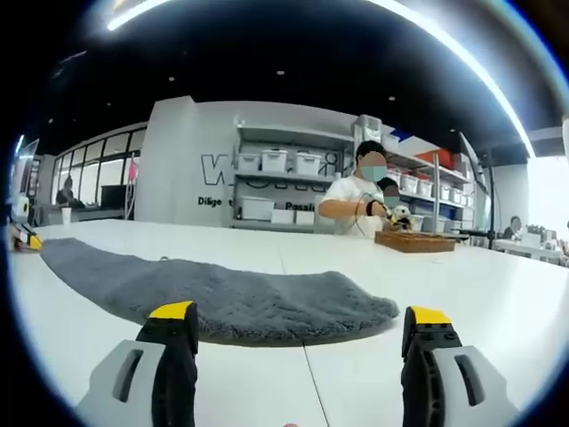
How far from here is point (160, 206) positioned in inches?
92.13

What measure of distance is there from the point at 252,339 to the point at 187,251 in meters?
0.382

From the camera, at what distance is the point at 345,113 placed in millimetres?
2799

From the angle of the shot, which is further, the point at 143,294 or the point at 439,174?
the point at 439,174

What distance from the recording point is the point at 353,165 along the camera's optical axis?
276.0 cm

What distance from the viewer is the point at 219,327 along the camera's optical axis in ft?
0.462

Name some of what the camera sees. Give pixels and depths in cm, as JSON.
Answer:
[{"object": "towel", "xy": [222, 298], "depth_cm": 19.6}]

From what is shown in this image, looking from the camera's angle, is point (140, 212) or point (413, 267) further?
point (140, 212)

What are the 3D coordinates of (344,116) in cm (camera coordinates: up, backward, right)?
(181.0, -278.6, 85.8)

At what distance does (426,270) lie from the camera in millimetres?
384

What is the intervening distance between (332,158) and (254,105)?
1512 mm

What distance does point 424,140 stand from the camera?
312.2cm

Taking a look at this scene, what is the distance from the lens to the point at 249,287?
23.8 cm

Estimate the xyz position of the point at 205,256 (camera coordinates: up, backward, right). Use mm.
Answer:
(-84, -414, -213)

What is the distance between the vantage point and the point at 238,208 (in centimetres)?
234.7

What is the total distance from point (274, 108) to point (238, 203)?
1599mm

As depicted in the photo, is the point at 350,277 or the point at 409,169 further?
the point at 409,169

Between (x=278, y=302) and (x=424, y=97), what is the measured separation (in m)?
3.411
